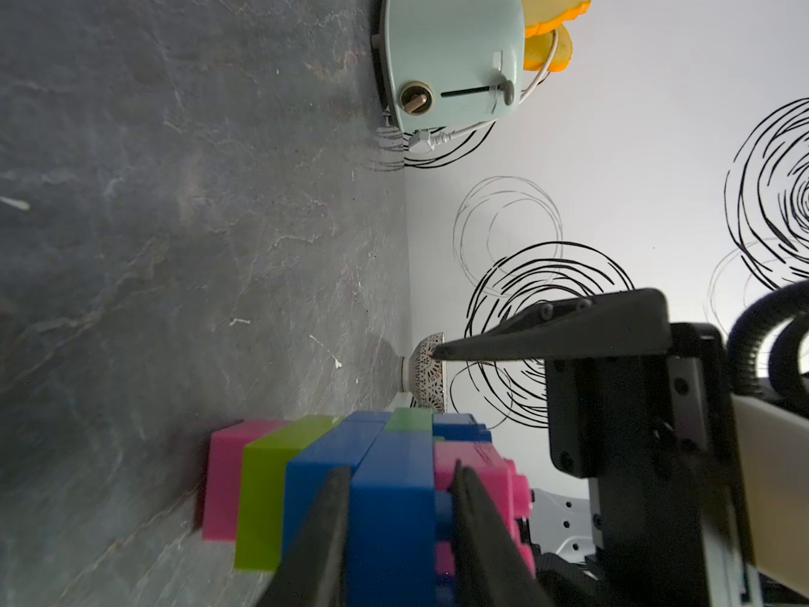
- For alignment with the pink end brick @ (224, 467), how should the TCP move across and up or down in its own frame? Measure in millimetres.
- left 59 millimetres; down 34 millimetres
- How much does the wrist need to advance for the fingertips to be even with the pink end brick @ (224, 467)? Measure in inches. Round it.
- 1 inch
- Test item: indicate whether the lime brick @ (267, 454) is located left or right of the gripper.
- left
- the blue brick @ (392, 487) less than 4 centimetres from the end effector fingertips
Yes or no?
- yes
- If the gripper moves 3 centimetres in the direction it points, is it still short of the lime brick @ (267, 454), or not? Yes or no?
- no
